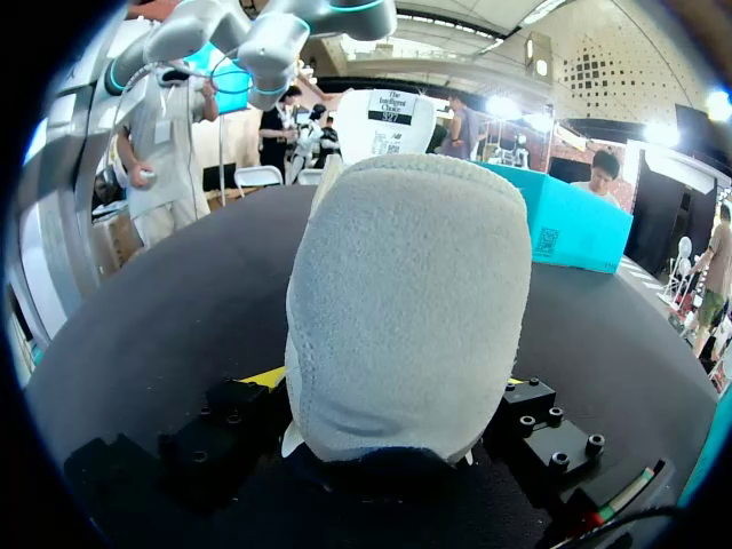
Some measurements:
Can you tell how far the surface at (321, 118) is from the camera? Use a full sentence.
In camera coordinates, the surface at (321, 118) has a depth of 270.1 cm.

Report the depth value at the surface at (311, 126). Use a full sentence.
The range from the camera to the surface at (311, 126) is 248.1 cm.

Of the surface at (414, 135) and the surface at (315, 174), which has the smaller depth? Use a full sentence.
Between the surface at (414, 135) and the surface at (315, 174), the one that comes first in depth is the surface at (414, 135).

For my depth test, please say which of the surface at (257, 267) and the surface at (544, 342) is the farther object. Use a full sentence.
Ranking the surface at (257, 267) and the surface at (544, 342) by depth, the farther comes out as the surface at (257, 267).

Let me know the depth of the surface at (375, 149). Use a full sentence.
The camera is separated from the surface at (375, 149) by 16.5 cm.

